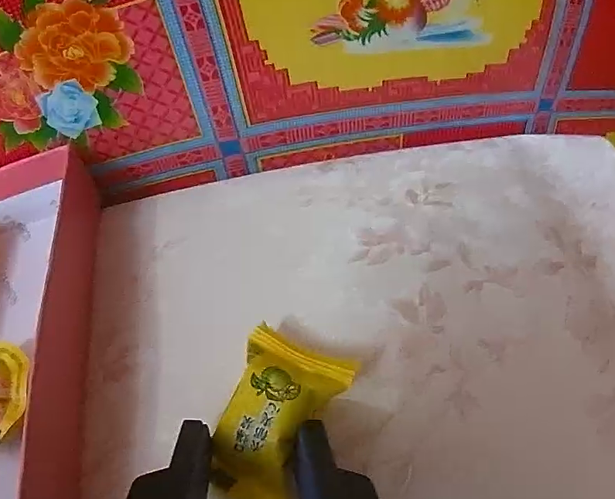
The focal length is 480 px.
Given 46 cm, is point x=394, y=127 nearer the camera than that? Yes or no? Yes
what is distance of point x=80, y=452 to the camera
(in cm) 12.1 cm
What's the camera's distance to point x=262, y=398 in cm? 10.9 cm
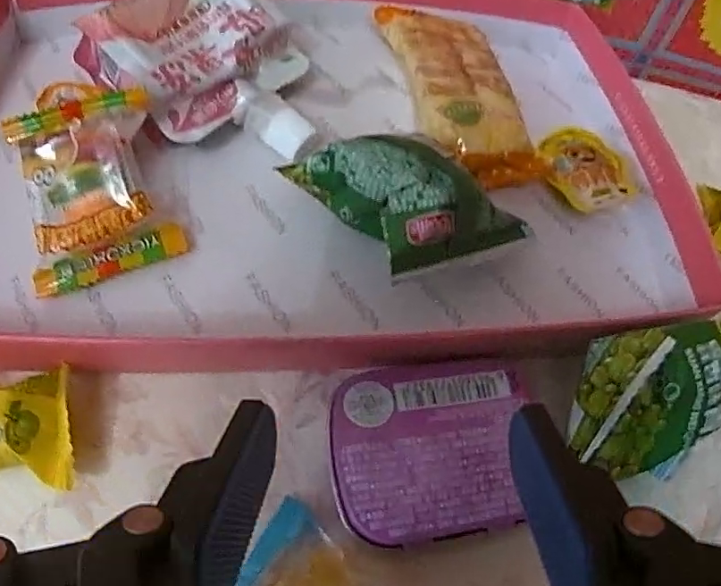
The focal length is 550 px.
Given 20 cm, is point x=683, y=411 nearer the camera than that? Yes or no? Yes
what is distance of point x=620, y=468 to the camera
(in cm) 13.4 cm
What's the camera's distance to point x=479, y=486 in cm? 12.7 cm
